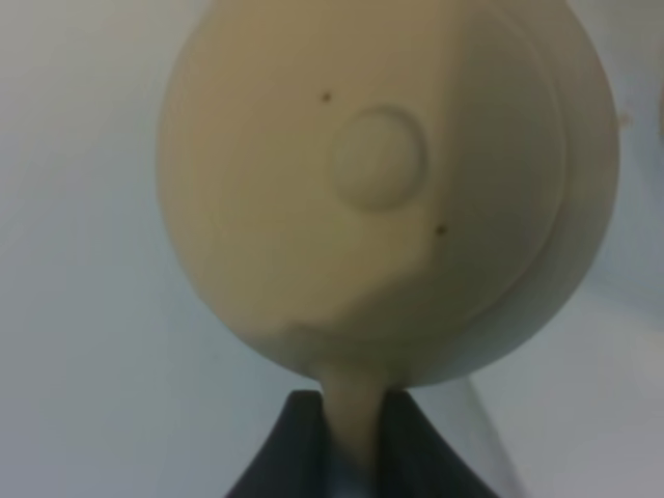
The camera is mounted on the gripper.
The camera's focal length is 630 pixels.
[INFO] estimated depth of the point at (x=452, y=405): 317mm
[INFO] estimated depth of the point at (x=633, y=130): 242mm
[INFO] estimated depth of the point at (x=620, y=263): 269mm
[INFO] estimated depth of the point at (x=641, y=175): 249mm
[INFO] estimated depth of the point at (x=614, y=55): 233mm
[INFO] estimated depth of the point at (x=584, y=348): 285mm
